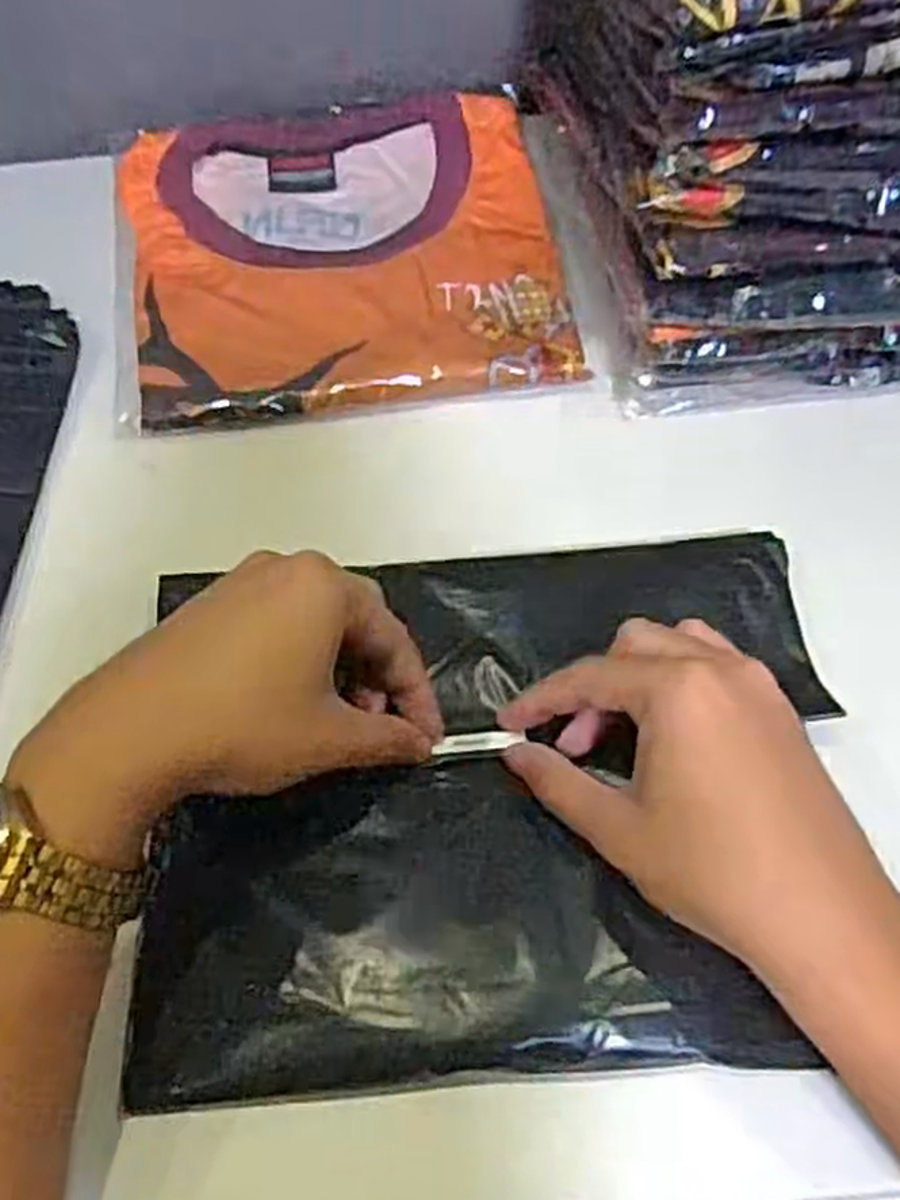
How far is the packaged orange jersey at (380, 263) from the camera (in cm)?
57.3
